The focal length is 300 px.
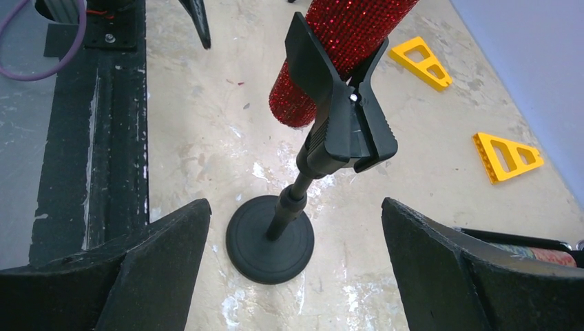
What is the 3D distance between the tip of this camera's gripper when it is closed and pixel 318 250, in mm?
251

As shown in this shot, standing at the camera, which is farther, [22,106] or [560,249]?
[560,249]

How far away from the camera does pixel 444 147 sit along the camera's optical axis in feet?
1.70

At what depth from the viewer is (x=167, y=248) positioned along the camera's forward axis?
0.10 m

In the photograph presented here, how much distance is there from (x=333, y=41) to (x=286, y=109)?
7.9cm

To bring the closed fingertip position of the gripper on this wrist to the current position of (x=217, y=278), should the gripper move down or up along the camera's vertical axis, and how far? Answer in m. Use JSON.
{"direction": "down", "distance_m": 0.099}

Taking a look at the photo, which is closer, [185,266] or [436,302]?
[436,302]

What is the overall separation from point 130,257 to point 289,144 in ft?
1.23

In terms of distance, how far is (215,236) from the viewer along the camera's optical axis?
36.4 centimetres

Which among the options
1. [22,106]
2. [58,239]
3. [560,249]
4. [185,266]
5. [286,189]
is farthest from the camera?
[560,249]

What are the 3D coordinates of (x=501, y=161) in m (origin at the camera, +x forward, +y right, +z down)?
(0.535, 0.369, -0.016)

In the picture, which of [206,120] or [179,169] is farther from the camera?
[206,120]

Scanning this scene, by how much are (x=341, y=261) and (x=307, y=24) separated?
1.029 feet

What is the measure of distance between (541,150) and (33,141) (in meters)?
0.82

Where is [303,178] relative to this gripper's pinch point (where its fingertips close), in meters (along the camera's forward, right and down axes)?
(0.061, 0.006, -0.020)

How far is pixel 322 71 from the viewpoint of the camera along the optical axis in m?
0.14

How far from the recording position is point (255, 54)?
513 millimetres

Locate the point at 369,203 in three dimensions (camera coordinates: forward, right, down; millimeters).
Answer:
(433, 104, 48)

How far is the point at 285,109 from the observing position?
0.21 meters

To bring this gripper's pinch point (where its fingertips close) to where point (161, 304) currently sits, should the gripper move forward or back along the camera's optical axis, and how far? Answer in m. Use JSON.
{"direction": "back", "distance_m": 0.052}

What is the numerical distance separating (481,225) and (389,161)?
0.17m

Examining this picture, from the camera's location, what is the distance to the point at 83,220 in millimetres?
330

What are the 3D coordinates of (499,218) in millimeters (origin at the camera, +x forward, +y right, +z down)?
(476, 325, 79)

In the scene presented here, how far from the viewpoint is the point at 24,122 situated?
0.36 m

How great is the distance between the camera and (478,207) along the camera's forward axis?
1.564 feet

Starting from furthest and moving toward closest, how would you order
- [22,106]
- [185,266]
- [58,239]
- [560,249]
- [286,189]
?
[560,249] > [22,106] > [58,239] > [286,189] > [185,266]

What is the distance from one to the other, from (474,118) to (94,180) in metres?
0.63
